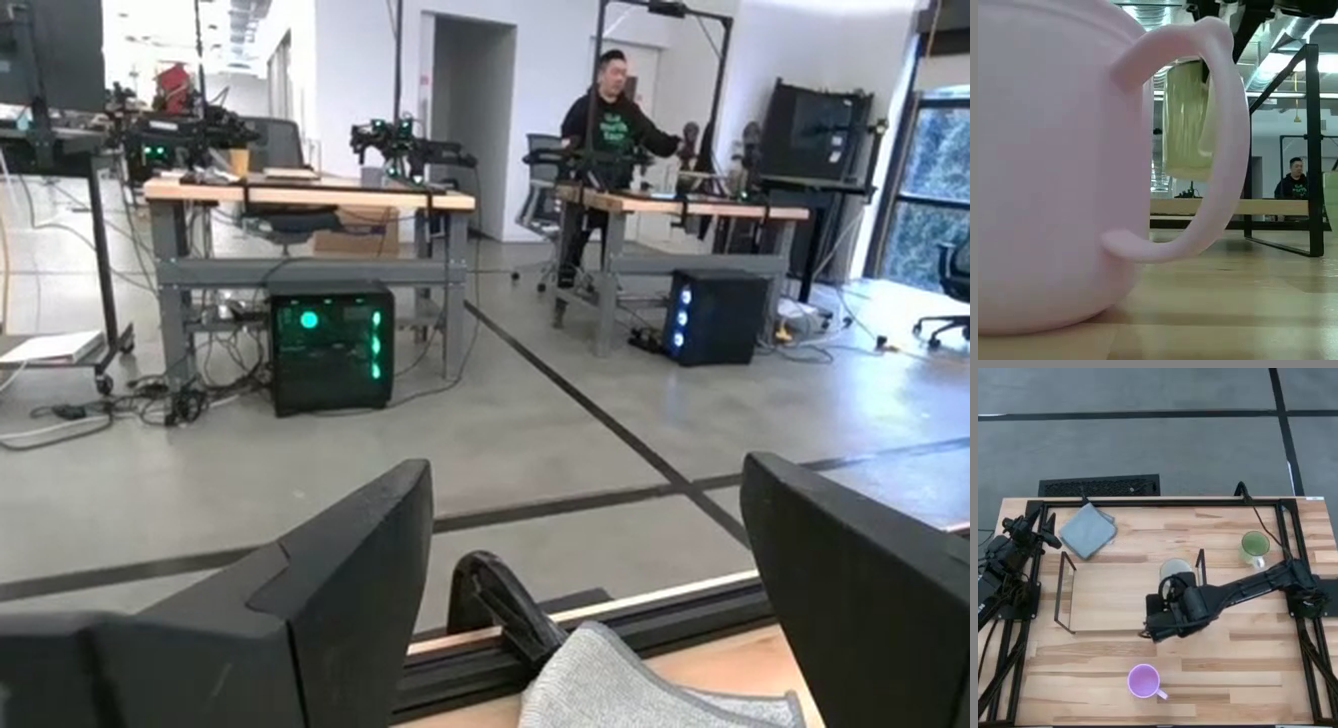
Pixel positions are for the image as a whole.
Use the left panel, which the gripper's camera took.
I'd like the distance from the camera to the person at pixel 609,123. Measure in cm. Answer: 397.6 cm
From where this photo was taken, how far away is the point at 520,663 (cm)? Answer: 31.2 cm
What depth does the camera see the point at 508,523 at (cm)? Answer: 192.1 cm
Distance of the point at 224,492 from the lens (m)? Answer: 2.030 m
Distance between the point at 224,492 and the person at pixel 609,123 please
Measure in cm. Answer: 310.4 cm
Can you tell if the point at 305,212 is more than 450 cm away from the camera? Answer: No
